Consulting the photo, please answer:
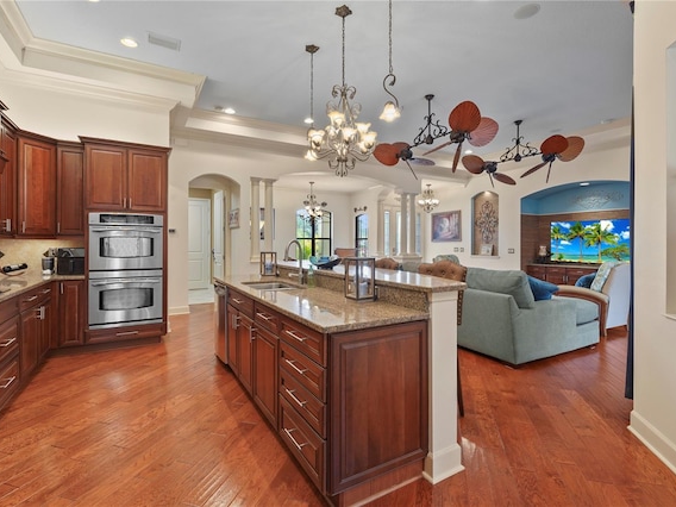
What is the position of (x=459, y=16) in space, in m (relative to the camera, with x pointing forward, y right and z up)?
(3.18, 1.12, 2.17)

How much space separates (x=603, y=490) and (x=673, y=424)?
2.02 feet

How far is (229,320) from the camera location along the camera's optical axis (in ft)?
10.6

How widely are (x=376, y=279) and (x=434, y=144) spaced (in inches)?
239

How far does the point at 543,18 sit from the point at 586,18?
39 centimetres

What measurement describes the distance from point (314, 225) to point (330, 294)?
9.37 meters

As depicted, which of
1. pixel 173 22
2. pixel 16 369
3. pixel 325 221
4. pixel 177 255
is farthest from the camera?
pixel 325 221

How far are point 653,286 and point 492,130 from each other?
1938 millimetres

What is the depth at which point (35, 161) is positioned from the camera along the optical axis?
3824mm

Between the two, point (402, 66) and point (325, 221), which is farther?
point (325, 221)

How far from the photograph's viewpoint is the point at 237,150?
6402 millimetres

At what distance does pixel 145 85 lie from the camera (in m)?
4.45

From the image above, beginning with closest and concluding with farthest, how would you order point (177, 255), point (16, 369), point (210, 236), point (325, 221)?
point (16, 369)
point (177, 255)
point (210, 236)
point (325, 221)

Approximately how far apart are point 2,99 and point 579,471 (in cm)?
614

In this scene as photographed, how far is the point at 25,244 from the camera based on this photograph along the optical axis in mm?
4046

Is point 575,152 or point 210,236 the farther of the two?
point 210,236

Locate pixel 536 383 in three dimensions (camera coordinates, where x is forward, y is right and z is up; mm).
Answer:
(3117, 1789, -1176)

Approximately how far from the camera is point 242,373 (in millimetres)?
2899

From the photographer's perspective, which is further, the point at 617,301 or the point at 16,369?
the point at 617,301

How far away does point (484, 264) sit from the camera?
919 centimetres

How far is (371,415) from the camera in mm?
1714

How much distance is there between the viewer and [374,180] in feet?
26.1

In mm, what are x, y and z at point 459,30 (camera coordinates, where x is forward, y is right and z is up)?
(3398, 1195, 2181)
